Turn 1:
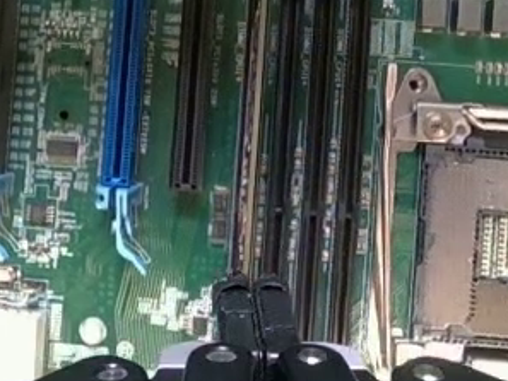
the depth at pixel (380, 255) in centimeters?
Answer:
20.7
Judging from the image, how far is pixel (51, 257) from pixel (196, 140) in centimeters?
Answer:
5.8
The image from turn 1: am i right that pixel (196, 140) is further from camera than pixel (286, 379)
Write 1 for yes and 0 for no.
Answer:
1
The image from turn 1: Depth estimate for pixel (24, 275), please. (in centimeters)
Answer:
20.7
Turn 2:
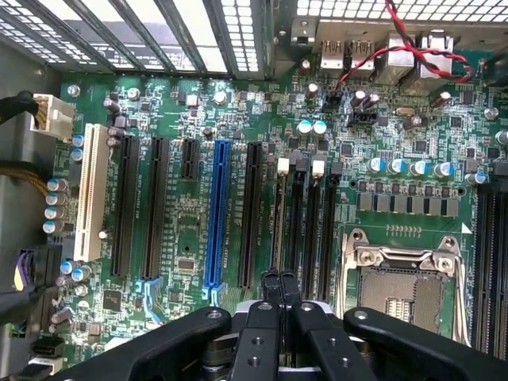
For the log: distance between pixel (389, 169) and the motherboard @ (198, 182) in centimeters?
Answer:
12.0
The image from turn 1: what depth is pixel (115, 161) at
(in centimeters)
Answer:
19.6
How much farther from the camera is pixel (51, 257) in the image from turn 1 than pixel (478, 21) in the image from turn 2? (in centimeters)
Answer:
4.8
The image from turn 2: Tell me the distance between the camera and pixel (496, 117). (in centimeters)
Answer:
19.2
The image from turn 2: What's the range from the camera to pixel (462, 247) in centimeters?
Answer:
19.0
